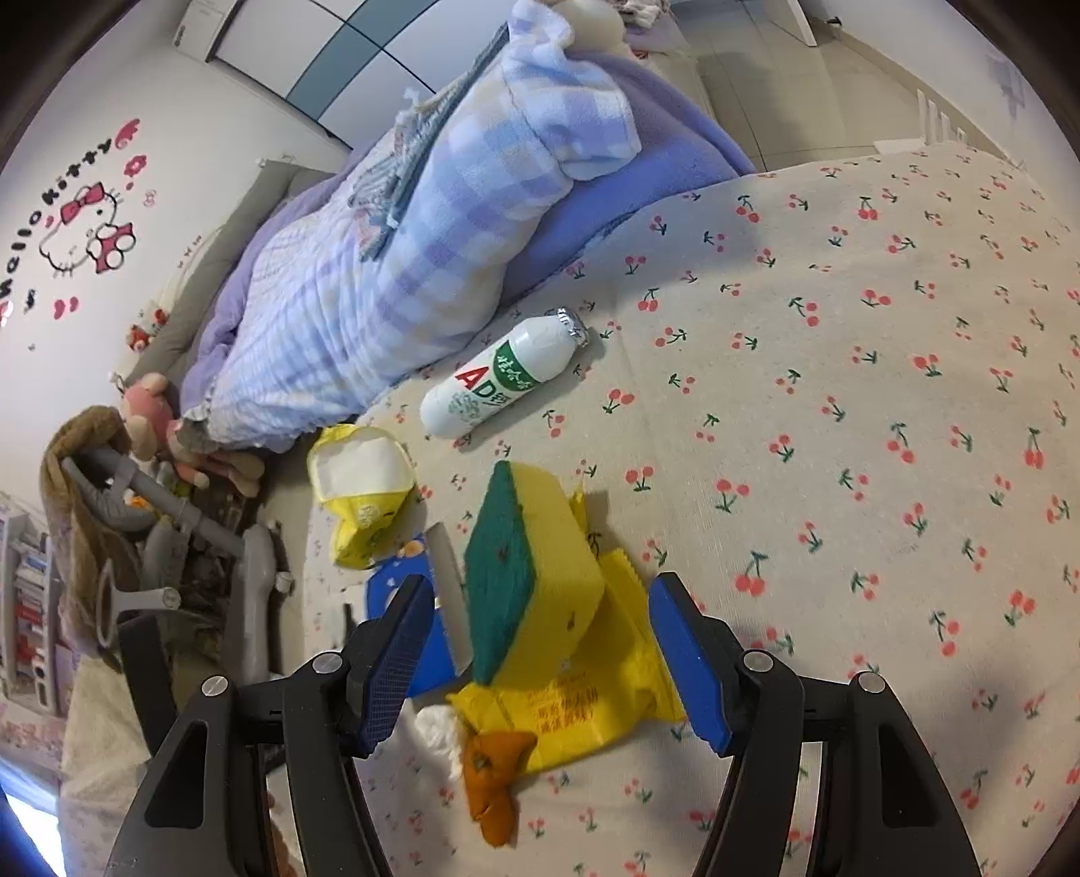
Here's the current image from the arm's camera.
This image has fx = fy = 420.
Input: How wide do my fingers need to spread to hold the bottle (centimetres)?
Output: I'd estimate 3.5 centimeters.
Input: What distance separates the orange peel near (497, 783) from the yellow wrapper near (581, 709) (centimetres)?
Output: It's about 5.9 centimeters.
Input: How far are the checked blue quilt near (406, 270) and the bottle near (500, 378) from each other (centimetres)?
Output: That's roughly 9.8 centimeters.
